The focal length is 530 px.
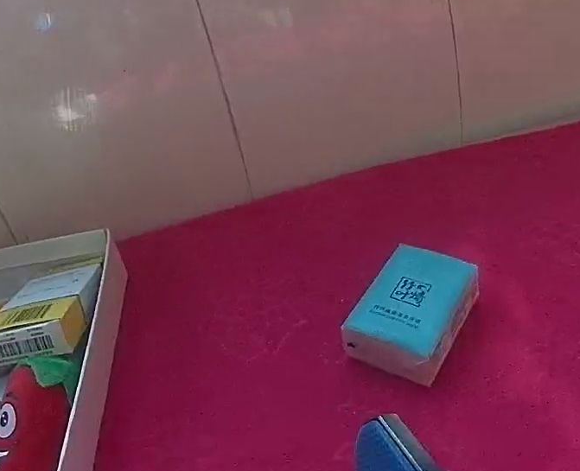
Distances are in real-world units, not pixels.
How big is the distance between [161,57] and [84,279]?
16.6 cm

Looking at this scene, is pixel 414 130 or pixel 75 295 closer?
pixel 75 295

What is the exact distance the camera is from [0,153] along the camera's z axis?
0.354 meters

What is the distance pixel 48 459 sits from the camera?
218mm

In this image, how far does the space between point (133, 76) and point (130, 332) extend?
17.9cm

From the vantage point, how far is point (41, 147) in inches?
14.24

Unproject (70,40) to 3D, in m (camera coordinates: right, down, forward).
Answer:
(-0.144, -0.139, 0.329)

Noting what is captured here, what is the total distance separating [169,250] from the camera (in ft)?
1.286

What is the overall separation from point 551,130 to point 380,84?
0.568 feet

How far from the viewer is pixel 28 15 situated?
0.312m

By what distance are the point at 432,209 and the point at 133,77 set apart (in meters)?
0.232

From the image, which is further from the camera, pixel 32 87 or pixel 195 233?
pixel 195 233

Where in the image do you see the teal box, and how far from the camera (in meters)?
(411, 313), 0.263 meters

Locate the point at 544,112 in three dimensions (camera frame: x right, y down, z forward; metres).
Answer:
(0.250, -0.116, 0.460)

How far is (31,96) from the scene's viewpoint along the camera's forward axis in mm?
341

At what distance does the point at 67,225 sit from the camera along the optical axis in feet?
1.309

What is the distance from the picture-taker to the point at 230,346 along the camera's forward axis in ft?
0.996

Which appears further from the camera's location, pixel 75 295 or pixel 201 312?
pixel 201 312
